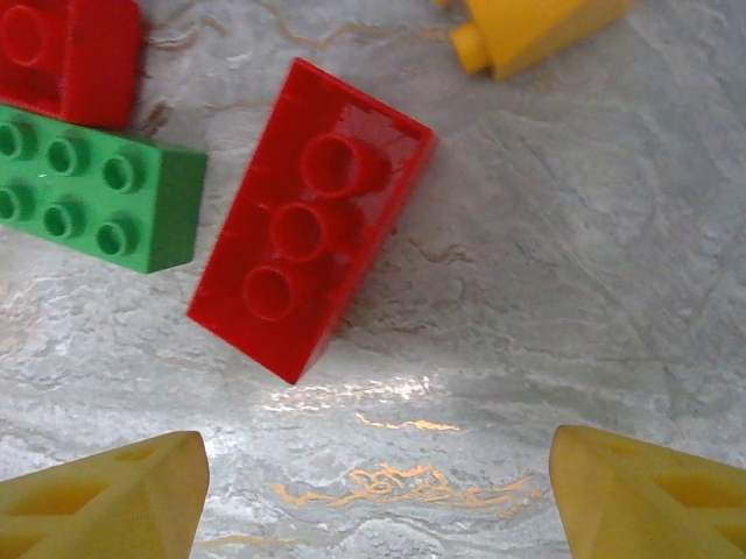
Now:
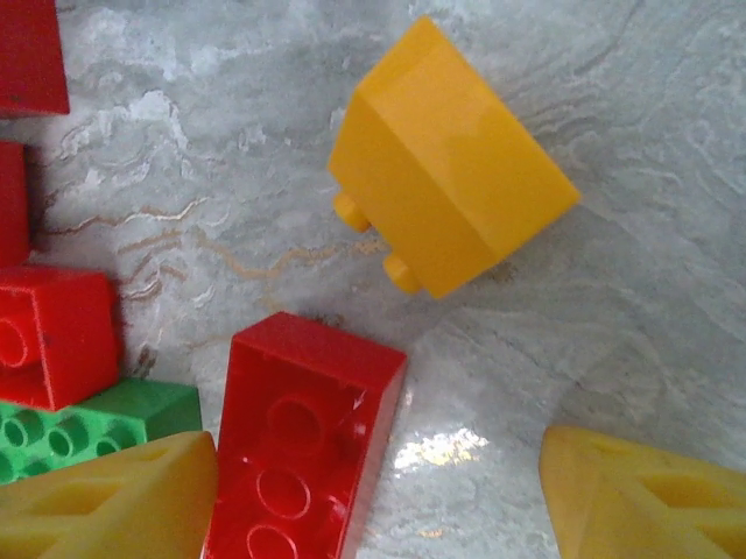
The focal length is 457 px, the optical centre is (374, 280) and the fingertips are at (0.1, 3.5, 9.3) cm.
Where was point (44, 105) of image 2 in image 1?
out of view
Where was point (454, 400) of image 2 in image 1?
[466, 199]
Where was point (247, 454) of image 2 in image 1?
[266, 201]
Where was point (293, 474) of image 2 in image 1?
[313, 214]
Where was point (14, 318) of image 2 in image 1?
[38, 8]
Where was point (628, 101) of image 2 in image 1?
out of view
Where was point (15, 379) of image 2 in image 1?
[19, 83]
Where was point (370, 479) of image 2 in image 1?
[376, 248]
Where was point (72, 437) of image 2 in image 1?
[77, 153]
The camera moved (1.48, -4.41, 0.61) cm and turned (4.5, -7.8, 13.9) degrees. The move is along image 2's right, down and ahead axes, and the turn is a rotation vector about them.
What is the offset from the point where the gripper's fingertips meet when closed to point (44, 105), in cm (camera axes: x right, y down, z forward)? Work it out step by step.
Match in image 1: out of view, so can't triangulate
Estimated depth ≈ 11.4 cm
Right of the camera = (x - centre x) · depth / focal length = (44 - 374) · 11.4 / 457 = -8.2 cm
Down from the camera = (y - centre y) · depth / focal length = (105 - 280) · 11.4 / 457 = -4.4 cm
Offset = (right, down, depth) - fingertips = (-8.2, -4.4, 11.4) - (0.1, 3.5, 9.3) = (-8.3, -7.9, 2.1) cm
Between the fingers? no
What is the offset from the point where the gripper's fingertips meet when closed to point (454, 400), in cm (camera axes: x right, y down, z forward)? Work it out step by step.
Match in image 1: (466, 199)
Lens distortion: small
Corrected for the turn = (466, 199) rotated by (-4.5, 7.8, -13.9) degrees = (512, 205)
Disparity in y = 205 - 400 = -195 px
Pixels from centre = 205 - 280 = -75 px
Depth = (focal length · move down - pixels from centre · move ahead) / disparity = (457 · (-4.41) - (-75) · 0.61) / (-195) = (-2015.37 - (-45.75)) / (-195) = -1969.62 / (-195) = 10.1 cm
Right of the camera = (x - centre x) · depth / focal length = (454 - 374) · 10.1 / 457 = 1.8 cm
Down from the camera = (y - centre y) · depth / focal length = (400 - 280) · 10.1 / 457 = 2.7 cm
Offset = (right, down, depth) - fingertips = (1.8, 2.7, 10.1) - (0.1, 3.5, 9.3) = (1.7, -0.8, 0.8) cm
Between the fingers? maybe
